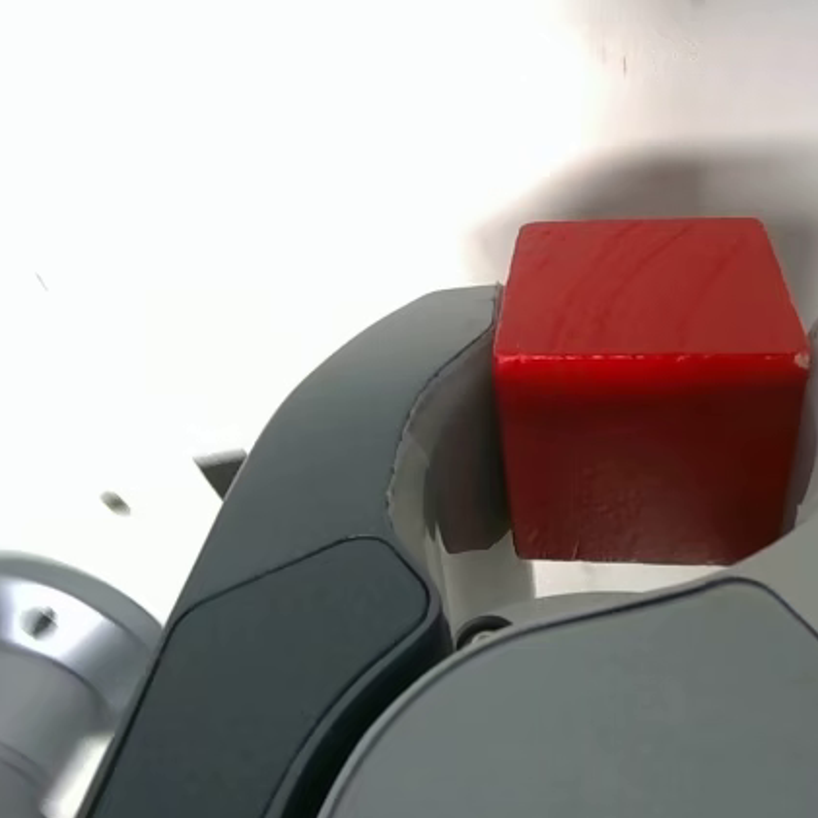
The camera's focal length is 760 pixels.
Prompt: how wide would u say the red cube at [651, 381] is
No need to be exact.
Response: 4 cm.

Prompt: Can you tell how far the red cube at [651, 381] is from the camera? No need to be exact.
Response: 10 cm.

